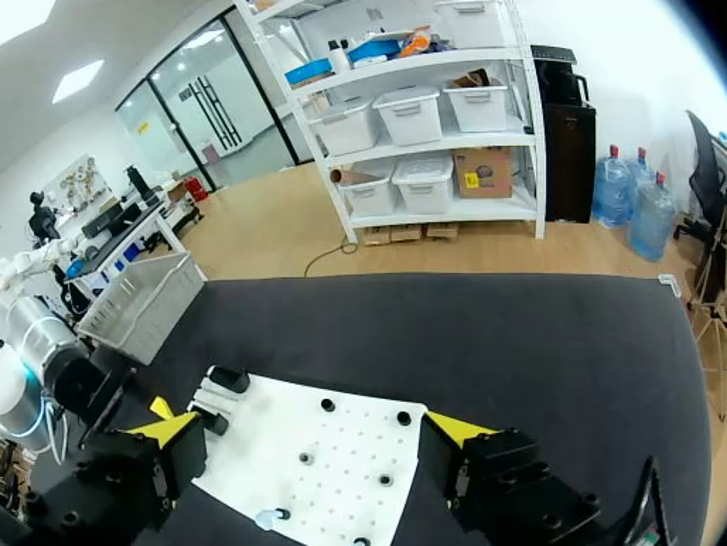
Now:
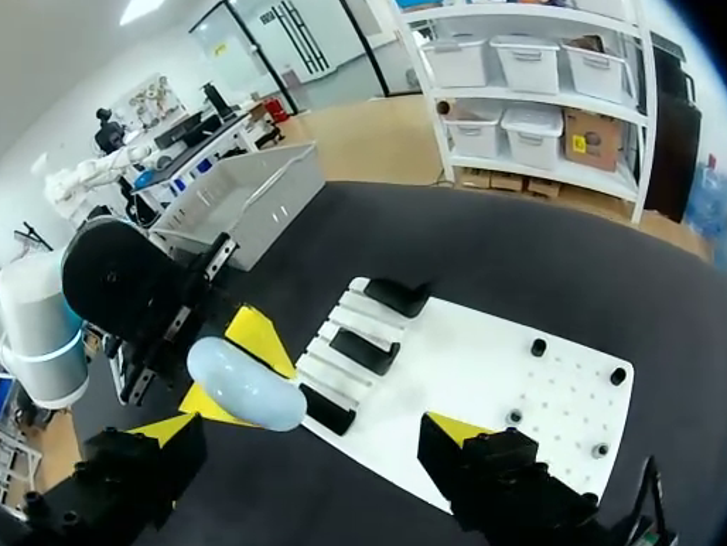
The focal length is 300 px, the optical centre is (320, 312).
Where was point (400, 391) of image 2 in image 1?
[234, 445]
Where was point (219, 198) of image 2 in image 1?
[130, 299]
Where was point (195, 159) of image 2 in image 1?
[120, 248]
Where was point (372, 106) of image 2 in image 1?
[284, 176]
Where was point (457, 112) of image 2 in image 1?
[351, 176]
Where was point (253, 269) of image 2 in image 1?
[152, 363]
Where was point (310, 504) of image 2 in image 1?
[188, 528]
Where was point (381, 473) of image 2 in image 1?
[225, 502]
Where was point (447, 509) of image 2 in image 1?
[269, 529]
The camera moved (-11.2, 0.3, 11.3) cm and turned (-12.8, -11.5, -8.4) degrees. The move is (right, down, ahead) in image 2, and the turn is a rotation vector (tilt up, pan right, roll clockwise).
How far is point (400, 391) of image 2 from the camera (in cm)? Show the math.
In image 1: (234, 445)
Lens distortion: too large to triangulate
Estimated depth ≈ 22.9 cm
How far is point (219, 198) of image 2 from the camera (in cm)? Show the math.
In image 1: (130, 299)
Lens distortion: too large to triangulate
Estimated depth ≈ 66.0 cm
